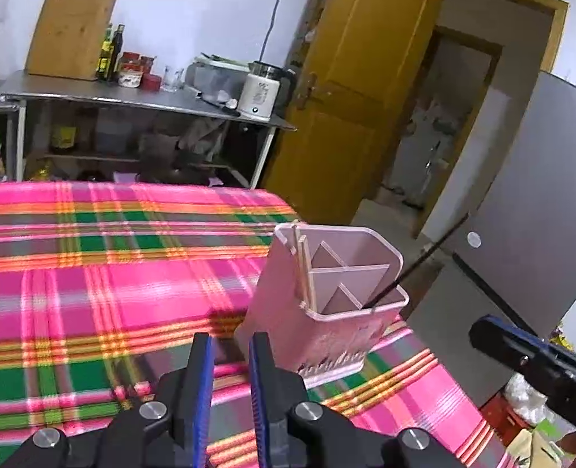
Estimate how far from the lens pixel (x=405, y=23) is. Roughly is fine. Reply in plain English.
Pixel (x=405, y=23) has a depth from the camera of 162 cm.
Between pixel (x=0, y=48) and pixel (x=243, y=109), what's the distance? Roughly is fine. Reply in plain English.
Pixel (x=243, y=109) lies at a distance from pixel (x=0, y=48) of about 113 cm.
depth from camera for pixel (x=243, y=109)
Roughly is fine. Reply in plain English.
From the lens, pixel (x=243, y=109) is about 137 cm away.
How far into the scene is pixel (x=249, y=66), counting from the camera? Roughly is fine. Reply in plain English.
Pixel (x=249, y=66) lies at roughly 133 cm from the camera.
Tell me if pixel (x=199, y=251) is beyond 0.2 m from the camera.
yes
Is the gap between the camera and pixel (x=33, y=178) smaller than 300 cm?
yes
